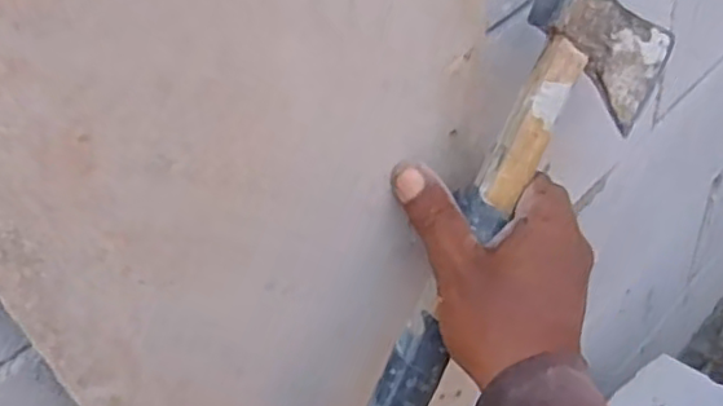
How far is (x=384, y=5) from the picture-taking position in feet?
1.053

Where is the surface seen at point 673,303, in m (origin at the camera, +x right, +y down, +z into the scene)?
(0.404, 0.129, 0.948)

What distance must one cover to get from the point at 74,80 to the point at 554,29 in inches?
8.78

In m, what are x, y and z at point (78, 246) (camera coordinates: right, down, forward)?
(-0.091, 0.015, 0.266)

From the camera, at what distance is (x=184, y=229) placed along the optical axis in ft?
0.965

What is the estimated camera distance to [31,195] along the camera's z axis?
247 mm

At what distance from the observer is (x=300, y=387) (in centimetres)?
40.5

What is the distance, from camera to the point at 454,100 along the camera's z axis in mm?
391

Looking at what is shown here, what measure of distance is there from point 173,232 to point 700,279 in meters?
0.894

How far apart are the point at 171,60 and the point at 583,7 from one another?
0.679 feet

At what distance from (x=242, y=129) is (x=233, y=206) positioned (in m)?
0.032

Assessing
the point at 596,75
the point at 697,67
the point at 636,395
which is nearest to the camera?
the point at 596,75

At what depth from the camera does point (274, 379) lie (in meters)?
0.383

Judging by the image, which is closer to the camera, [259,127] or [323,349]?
[259,127]

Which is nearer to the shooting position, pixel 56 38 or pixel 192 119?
pixel 56 38

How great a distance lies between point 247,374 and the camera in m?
0.363

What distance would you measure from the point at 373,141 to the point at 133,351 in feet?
0.441

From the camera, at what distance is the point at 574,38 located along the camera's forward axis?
37.5cm

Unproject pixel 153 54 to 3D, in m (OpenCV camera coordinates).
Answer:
(-0.063, -0.045, 0.255)

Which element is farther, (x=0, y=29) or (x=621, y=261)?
(x=621, y=261)

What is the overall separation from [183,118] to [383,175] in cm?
12.2

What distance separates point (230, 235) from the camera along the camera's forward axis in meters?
0.312

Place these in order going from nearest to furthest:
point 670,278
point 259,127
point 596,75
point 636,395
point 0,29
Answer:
point 0,29
point 259,127
point 596,75
point 636,395
point 670,278
